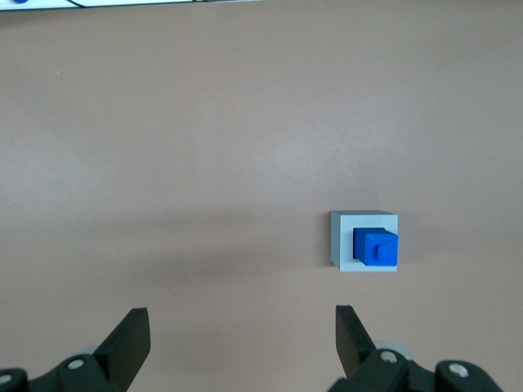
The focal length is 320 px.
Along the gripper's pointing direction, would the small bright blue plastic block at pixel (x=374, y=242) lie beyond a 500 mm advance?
no
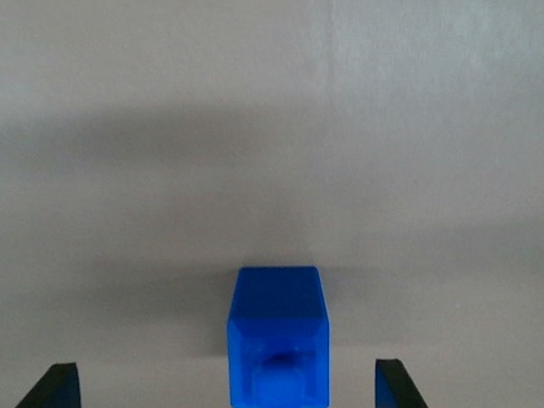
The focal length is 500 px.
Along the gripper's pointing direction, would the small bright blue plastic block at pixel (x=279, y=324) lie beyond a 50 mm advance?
yes
